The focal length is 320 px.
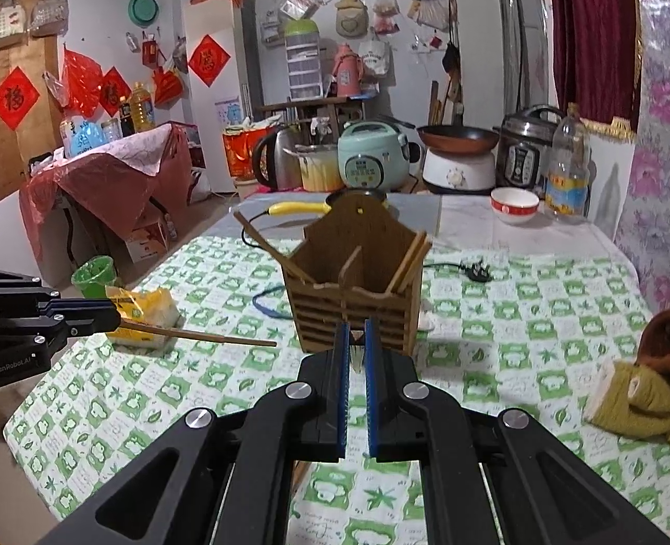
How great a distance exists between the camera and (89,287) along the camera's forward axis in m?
1.182

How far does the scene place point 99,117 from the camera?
1811mm

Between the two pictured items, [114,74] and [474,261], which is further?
[114,74]

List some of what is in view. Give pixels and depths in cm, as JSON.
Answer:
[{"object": "brown wooden utensil holder", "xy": [357, 289], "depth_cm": 32.5}]

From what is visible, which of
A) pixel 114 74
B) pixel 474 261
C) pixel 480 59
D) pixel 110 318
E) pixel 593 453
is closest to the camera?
pixel 110 318

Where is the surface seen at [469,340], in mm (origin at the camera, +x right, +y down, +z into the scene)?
(173, 91, 386)

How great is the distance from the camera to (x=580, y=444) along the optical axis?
0.223 metres

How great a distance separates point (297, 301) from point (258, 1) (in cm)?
275.8

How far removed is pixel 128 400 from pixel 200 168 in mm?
2740

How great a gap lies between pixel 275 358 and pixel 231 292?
0.594ft

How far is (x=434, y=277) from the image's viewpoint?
0.510 metres

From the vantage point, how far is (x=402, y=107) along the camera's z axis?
7.037 feet

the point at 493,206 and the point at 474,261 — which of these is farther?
the point at 493,206

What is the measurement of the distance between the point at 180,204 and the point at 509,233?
205.4cm

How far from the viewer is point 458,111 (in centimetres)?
189.5

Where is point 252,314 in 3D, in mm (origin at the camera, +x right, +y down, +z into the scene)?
(-127, 65, 484)

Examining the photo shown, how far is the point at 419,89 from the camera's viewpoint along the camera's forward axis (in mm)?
2034

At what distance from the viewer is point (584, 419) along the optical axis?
245 millimetres
